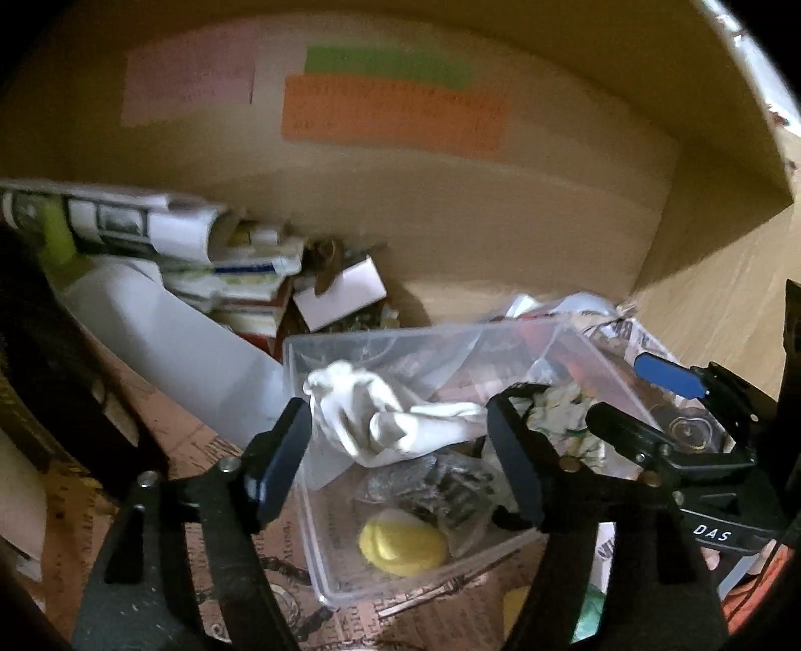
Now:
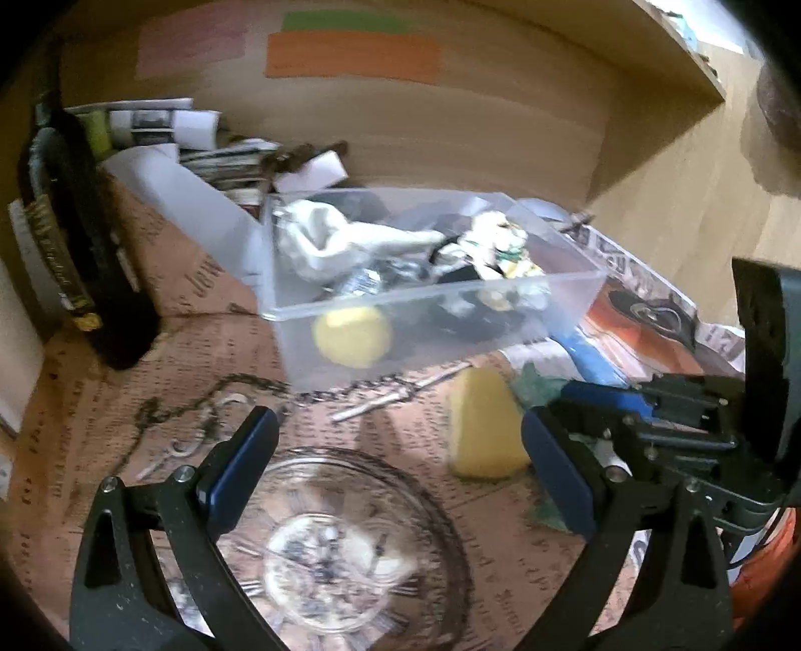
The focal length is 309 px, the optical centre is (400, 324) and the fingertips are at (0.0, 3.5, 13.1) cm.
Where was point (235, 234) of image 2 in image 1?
[247, 380]
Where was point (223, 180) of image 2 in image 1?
[227, 305]
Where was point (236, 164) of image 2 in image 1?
[244, 294]
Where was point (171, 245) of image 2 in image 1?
[169, 409]
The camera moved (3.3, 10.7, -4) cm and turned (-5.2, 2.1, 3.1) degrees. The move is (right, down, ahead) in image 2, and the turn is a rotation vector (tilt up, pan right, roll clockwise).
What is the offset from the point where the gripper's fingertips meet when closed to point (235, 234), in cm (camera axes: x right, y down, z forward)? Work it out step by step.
Match in image 1: (247, 380)
Lens distortion: too large to triangulate
Depth ≈ 23.6 cm
Right of the camera ≈ -14.7 cm
Down from the camera ≈ -7.9 cm
Offset = (right, down, depth) − fingertips = (-14.7, -7.9, 23.6) − (0.0, 3.5, 13.1) = (-14.7, -11.4, 10.5) cm
Between the fingers? no
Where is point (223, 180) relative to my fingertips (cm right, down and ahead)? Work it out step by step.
Match in image 1: (227, 305)
Lens distortion: too large to triangulate
Depth ≈ 21.8 cm
Right of the camera ≈ -15.7 cm
Down from the camera ≈ -12.7 cm
Offset = (right, down, depth) − fingertips = (-15.7, -12.7, 21.8) − (0.0, 3.5, 13.1) = (-15.7, -16.2, 8.7) cm
Between the fingers? no
